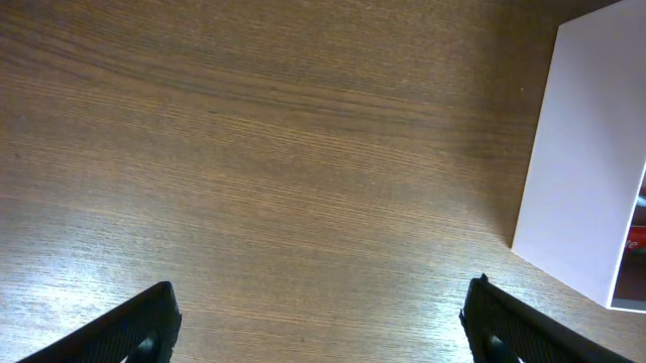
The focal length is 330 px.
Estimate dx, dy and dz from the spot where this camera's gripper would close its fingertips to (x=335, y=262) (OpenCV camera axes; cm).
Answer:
(1.1, 3.5, 18.4)

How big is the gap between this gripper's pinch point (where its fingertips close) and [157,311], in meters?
0.044

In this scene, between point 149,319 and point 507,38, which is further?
point 507,38

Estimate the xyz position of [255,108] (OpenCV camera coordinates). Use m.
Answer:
(-0.053, -0.058, 0.254)

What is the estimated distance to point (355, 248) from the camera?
0.278m

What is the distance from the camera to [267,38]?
247mm

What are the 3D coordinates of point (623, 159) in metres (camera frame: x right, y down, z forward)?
(0.177, -0.013, 0.192)

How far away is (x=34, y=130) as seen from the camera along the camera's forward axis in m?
0.248

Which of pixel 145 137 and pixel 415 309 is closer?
pixel 145 137

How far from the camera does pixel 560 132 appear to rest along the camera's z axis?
9.54 inches

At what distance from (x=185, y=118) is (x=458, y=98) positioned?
216mm

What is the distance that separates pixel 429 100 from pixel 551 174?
0.108 m

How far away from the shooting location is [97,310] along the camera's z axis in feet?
0.901

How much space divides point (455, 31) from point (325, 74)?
10.7 centimetres

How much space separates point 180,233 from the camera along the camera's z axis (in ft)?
0.878

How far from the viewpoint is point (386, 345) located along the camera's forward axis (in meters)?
0.295

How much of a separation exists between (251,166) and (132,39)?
0.419 feet

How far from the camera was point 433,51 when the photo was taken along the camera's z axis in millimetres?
255

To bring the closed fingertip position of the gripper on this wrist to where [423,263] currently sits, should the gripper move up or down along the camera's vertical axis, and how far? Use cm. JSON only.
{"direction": "down", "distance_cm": 3.7}

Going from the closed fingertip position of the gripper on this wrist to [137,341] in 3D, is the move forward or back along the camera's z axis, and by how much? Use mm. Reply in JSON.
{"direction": "back", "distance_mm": 20}

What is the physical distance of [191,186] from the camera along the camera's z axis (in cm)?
26.2

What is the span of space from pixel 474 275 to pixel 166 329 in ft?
0.888

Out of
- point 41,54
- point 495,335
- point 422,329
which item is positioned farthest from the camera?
point 422,329

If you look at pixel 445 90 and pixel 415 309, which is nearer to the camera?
pixel 445 90

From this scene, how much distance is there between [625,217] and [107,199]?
0.354 m

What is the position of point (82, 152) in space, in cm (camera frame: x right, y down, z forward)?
(-18.8, -2.3, 25.3)

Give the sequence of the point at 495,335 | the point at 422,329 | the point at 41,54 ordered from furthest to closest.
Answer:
the point at 422,329, the point at 41,54, the point at 495,335
